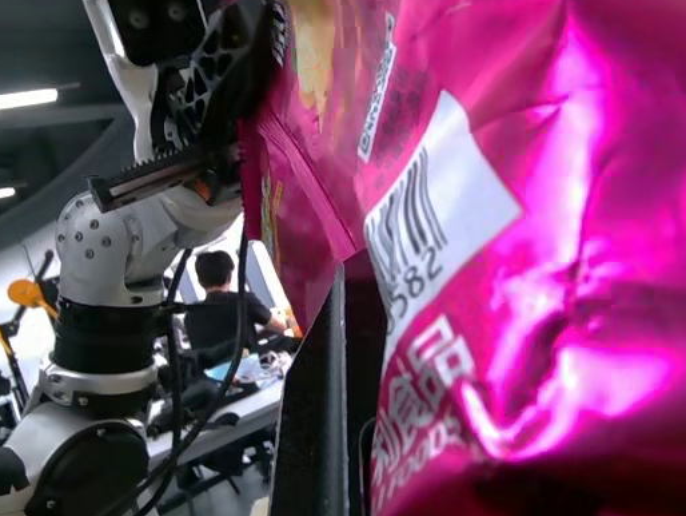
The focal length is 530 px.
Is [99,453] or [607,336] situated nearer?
[607,336]

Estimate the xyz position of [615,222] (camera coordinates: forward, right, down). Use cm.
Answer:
(5.1, 2.7, -0.3)

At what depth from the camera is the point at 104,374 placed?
31.4 centimetres

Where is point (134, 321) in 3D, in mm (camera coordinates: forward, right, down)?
(311, -123, 37)

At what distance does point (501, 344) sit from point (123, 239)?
268mm

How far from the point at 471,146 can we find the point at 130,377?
0.309 meters

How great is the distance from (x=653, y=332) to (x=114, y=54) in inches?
9.44

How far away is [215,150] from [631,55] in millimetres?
180

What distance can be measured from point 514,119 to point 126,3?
227mm

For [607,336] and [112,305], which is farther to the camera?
[112,305]

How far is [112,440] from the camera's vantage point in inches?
12.03

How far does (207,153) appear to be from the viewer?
21.1cm

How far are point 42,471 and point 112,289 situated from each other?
0.345 ft

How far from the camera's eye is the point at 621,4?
55 mm

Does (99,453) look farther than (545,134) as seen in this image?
Yes

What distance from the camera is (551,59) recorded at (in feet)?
0.165

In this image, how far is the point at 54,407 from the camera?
0.312m

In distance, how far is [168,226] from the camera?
0.270 meters

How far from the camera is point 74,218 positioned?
28.9 centimetres

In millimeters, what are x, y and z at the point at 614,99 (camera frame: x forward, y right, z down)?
(46, 24, -14)

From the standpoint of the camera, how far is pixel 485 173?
5.3 cm
